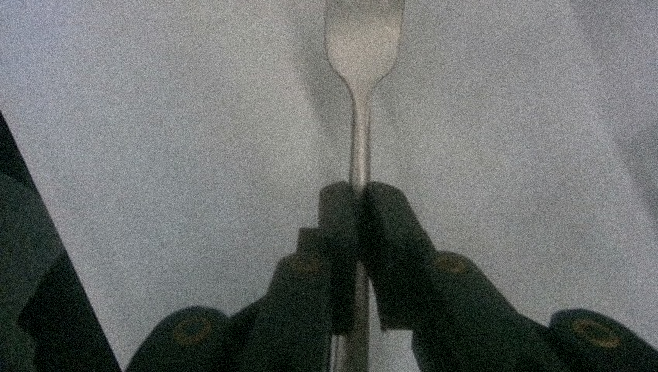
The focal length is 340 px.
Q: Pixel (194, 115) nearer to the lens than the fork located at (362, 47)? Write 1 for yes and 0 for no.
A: 0
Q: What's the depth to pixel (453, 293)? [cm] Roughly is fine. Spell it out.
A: Six centimetres
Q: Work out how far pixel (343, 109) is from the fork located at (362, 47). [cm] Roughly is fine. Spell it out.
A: Four centimetres
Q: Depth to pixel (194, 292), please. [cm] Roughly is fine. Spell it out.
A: Fourteen centimetres
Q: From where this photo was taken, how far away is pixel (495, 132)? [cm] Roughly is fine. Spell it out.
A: Thirteen centimetres
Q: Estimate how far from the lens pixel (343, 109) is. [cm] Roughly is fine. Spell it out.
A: Thirteen centimetres
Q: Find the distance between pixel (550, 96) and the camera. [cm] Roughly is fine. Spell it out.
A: Thirteen centimetres
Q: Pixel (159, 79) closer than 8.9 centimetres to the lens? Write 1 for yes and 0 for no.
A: 0
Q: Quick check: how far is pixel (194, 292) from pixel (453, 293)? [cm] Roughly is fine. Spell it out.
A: Eleven centimetres
